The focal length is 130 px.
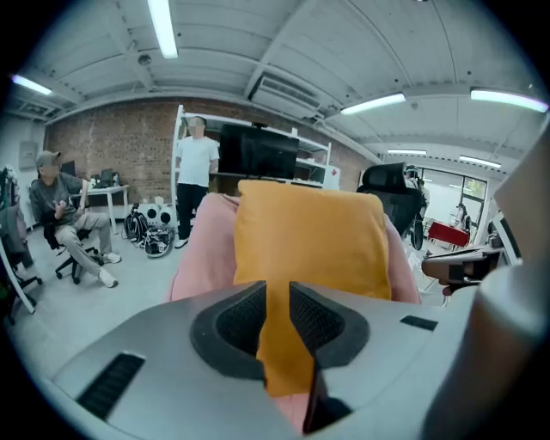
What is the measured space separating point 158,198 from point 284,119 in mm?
3242

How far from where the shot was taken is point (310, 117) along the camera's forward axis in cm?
251.6

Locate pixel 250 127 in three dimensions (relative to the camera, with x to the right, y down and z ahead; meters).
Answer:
(-0.404, -1.328, 1.644)

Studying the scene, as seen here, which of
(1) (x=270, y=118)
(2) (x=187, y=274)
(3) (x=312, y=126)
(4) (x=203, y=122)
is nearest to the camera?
(2) (x=187, y=274)

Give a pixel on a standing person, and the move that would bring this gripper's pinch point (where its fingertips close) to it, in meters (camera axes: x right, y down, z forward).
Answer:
(197, 171), offset (-0.946, -0.598, 1.201)

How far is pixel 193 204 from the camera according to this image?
150.0 cm

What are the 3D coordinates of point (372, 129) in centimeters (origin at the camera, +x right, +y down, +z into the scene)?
(272.1, -257.2, 279.7)

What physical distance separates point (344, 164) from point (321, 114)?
6.473 ft

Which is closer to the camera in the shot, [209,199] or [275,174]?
[209,199]

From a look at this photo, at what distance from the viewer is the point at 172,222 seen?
1741mm

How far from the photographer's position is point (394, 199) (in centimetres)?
56.1

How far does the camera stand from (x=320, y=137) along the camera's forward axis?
3.255 meters

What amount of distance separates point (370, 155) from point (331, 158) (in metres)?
2.035

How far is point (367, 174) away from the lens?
74.9 cm

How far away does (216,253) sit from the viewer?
0.254m

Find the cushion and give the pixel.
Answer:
[310, 241]

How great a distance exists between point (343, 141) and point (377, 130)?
1099mm

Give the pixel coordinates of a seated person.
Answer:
(64, 223)

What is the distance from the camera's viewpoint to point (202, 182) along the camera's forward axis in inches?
54.72

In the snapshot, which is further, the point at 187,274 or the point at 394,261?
the point at 394,261
